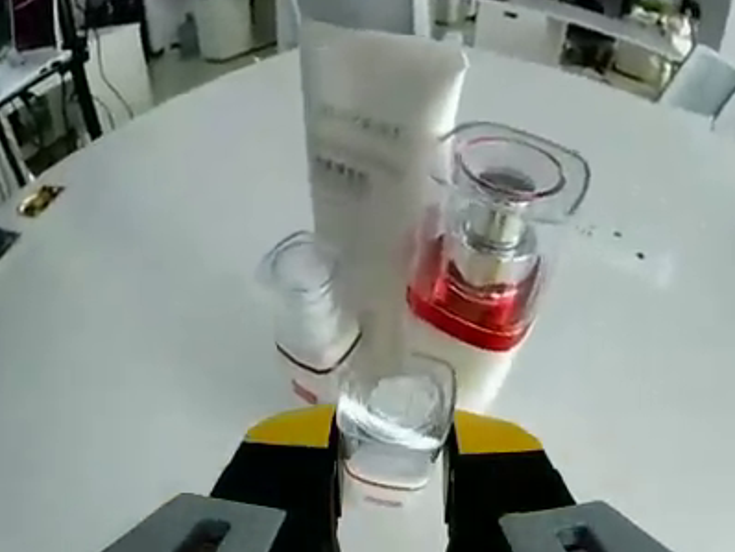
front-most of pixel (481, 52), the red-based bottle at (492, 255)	the red-based bottle at (492, 255)
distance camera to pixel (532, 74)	63.8cm
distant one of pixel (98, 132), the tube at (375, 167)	pixel (98, 132)
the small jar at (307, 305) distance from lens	12.6cm
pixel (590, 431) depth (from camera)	19.1cm
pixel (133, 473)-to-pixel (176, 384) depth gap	4.3cm
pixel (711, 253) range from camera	29.0cm
